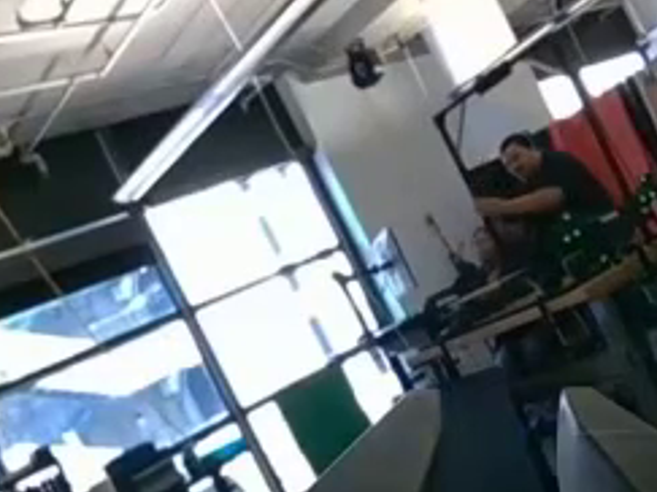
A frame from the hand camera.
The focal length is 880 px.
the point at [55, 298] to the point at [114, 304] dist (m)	0.26
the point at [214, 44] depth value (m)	4.31
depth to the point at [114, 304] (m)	4.32
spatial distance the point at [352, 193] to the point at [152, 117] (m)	1.12
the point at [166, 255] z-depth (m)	4.46
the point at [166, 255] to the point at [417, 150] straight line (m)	1.38
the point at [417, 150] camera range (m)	4.61
